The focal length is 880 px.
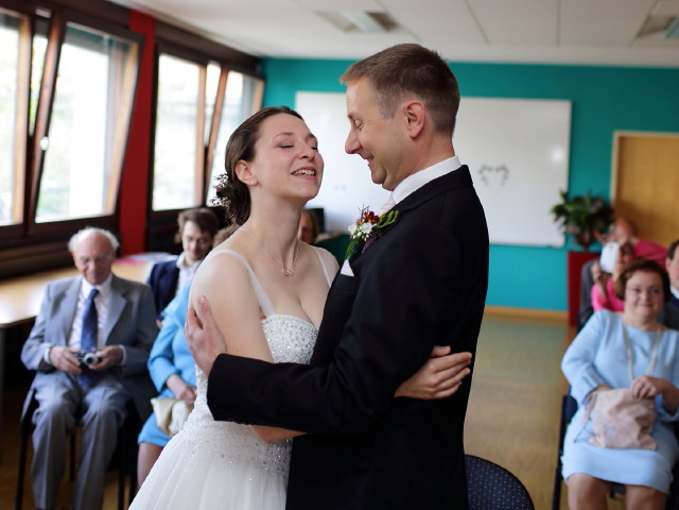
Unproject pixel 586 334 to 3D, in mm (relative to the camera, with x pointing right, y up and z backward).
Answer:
(1126, -361, -3987)

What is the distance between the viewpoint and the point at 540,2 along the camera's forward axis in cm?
675

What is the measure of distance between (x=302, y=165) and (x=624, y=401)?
7.40ft

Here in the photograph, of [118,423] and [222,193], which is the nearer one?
[222,193]

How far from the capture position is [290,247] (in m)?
2.03

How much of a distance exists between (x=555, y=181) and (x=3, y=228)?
666 cm

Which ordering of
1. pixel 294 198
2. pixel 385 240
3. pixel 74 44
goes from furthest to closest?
1. pixel 74 44
2. pixel 294 198
3. pixel 385 240

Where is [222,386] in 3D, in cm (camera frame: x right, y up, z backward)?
(-20, -23, -151)

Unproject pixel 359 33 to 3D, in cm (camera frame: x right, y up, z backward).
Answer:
(20, 221, -876)

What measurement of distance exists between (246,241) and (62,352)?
8.33ft

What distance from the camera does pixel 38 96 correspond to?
6558mm

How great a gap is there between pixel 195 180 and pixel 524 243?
13.3 feet

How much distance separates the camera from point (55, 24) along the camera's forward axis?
260 inches

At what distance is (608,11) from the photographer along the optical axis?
6957mm

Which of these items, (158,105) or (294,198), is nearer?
(294,198)

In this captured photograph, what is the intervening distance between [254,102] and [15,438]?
22.3 ft

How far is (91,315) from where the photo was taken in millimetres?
4347

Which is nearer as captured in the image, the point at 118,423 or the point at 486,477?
the point at 486,477

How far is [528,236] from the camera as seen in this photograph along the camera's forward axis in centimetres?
1078

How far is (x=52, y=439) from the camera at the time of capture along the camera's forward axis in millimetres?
4032

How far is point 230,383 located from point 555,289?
974cm

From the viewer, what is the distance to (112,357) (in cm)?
420

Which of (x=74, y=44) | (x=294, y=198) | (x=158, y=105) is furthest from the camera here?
(x=158, y=105)
